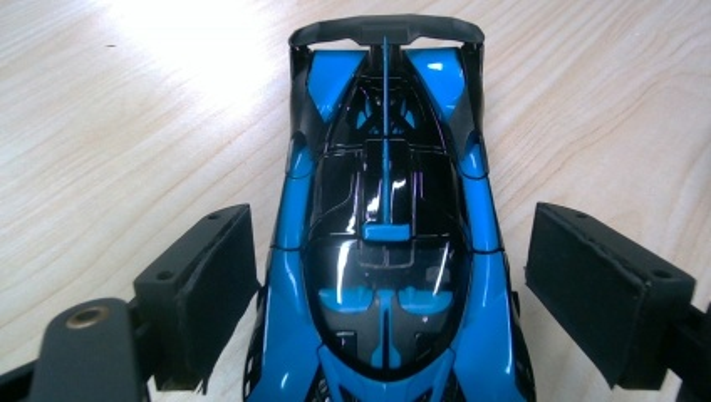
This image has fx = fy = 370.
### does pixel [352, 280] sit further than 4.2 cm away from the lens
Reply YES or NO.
YES

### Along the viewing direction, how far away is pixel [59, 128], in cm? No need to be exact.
Approx. 16 cm

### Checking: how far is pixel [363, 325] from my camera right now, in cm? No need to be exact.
Approx. 8 cm

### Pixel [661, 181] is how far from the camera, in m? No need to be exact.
Approx. 0.13 m

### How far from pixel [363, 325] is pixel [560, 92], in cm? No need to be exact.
Approx. 14 cm

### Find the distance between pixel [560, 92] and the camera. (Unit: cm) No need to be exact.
Approx. 16 cm

